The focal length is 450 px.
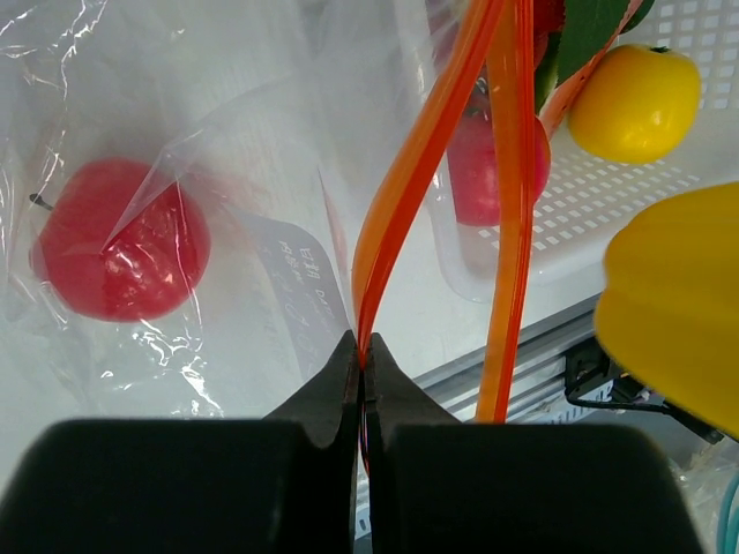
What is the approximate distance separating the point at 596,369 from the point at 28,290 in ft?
1.692

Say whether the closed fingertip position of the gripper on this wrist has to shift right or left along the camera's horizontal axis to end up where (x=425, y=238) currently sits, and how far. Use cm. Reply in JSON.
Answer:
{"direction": "right", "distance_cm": 4.4}

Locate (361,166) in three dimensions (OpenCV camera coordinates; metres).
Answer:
(-0.006, -0.077, 0.304)

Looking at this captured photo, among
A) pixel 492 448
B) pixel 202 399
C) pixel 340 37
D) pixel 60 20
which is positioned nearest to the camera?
pixel 492 448

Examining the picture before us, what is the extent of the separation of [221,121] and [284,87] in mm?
43

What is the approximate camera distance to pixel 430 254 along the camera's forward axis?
35.7cm

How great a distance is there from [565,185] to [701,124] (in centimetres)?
10.5

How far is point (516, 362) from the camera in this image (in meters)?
0.449

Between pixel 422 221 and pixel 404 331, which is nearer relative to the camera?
pixel 422 221

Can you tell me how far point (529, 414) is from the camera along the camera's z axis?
1.616 feet

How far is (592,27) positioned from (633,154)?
135 mm

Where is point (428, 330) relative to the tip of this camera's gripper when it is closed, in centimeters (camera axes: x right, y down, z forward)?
(5.1, 2.3, 23.9)

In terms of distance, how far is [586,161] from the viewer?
336 mm

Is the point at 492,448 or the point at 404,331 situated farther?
the point at 404,331

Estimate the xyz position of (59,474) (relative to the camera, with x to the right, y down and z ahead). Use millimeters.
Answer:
(-22, 14, 32)

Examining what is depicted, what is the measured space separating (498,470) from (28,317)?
31.3 centimetres

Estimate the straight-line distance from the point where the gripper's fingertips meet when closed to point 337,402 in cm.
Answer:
6.3

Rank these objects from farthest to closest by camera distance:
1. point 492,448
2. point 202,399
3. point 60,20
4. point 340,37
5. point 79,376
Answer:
point 202,399
point 79,376
point 340,37
point 60,20
point 492,448

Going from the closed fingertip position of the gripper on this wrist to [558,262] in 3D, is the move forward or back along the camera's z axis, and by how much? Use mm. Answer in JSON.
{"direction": "forward", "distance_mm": 122}

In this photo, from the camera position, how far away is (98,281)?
212 mm

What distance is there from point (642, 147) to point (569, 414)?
341 millimetres

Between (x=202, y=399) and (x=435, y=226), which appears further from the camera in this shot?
(x=202, y=399)

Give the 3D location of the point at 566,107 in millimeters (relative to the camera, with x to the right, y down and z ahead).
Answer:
(135, -120, 308)

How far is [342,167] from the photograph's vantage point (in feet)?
0.983

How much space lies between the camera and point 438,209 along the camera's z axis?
22.0 cm

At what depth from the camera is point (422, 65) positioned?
0.188 meters

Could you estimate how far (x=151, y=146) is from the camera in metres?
0.252
